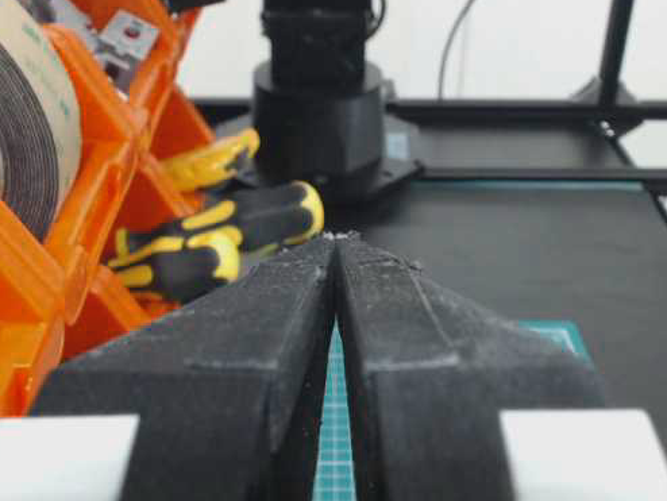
The estimated depth of pixel (539, 8) from the camera is 1.96 m.
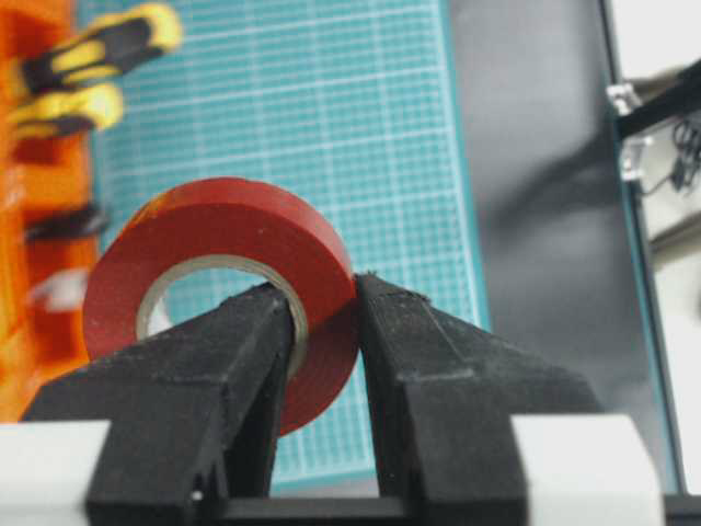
The estimated depth of pixel (479, 435) from the camera is 0.08 m.
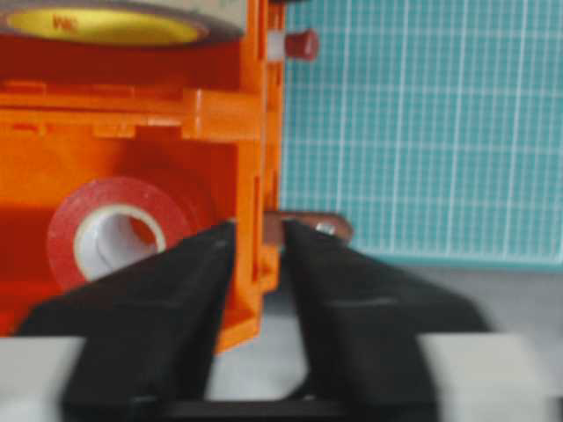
The estimated depth of pixel (111, 367) from the camera is 0.07 m.
